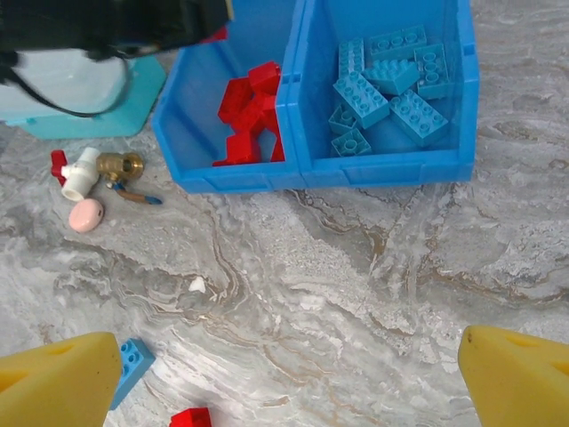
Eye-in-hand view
How far from the camera would you say the blue lego is? Use mm. -> 347
in gripper frame, up/down to the blue lego? Use mm. Use signs: + is up. -> -212
Where does the blue lego sit, left or right, with respect to the gripper? -> left
